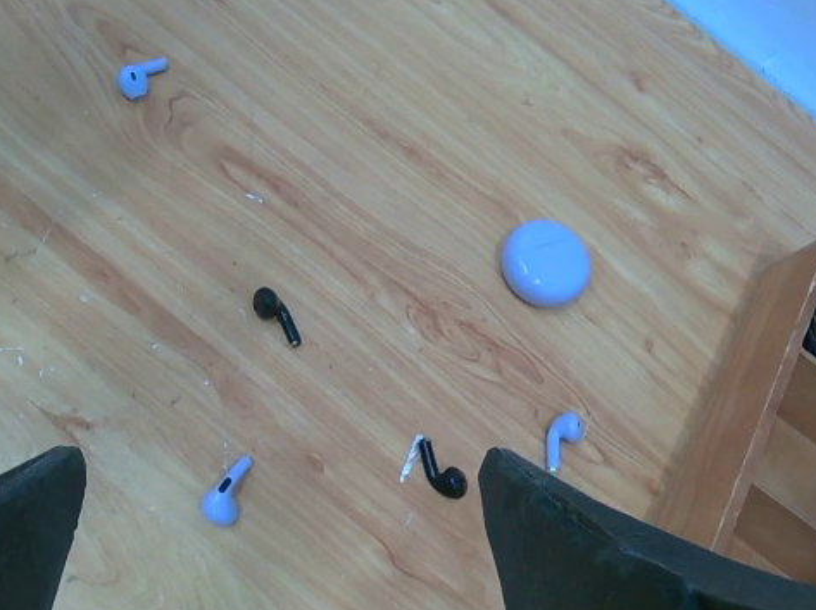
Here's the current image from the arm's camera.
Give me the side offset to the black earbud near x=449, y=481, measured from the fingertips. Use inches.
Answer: 2.9 inches to the right
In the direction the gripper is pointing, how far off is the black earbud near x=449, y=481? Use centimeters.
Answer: 8.8 centimeters
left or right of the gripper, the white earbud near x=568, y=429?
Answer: right
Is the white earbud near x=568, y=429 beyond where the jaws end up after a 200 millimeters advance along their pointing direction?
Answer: no
